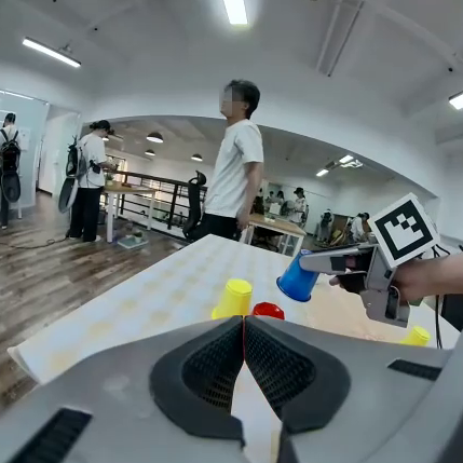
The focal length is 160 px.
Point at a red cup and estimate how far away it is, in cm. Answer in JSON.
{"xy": [263, 309], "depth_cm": 22.7}
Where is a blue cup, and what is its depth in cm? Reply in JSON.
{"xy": [297, 282], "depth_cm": 26.2}
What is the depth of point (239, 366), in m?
0.088
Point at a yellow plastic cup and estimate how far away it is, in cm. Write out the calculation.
Location: (234, 303)
Opposite edges: (221, 298), (250, 302)
Size in pixels = √((250 - 221)² + (302 - 298)²) = 29 px
Real size ≈ 4.9 cm
Distance from the camera = focal length × real size / size in pixels = 160 × 4.9 / 29 = 27.0 cm
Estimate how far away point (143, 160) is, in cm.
497.6
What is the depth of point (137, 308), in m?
0.251
